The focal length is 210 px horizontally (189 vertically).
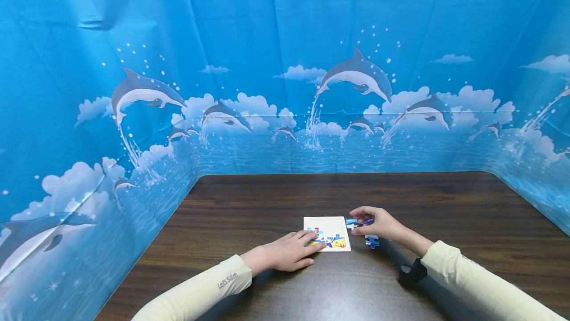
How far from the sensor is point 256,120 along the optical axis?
25.44 inches

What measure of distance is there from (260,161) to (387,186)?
426 mm

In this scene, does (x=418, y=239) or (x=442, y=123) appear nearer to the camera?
(x=418, y=239)

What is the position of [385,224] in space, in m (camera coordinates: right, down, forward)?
(0.190, 0.146, 0.424)

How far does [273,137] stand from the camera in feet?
2.211

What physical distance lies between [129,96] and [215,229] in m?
0.428

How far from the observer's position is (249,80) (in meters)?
0.570

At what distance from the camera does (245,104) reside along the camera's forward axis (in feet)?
2.020

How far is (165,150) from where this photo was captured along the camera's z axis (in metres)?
0.623

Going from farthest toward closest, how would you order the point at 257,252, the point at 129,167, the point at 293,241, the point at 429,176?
the point at 429,176, the point at 129,167, the point at 293,241, the point at 257,252

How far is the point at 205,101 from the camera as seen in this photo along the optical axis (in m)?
0.626

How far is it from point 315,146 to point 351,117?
6.05 inches

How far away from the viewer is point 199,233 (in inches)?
22.43

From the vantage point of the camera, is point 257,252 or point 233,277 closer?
point 233,277

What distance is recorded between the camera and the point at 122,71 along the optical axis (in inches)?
19.08

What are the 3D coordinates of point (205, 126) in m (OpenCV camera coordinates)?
(-0.280, -0.119, 0.680)

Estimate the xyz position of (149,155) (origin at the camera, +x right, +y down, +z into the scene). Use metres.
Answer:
(-0.391, -0.015, 0.578)

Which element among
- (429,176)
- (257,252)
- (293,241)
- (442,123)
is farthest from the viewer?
(429,176)

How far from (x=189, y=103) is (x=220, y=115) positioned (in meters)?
0.098

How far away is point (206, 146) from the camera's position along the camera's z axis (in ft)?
2.397

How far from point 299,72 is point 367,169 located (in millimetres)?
416

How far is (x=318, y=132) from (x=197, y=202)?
462mm
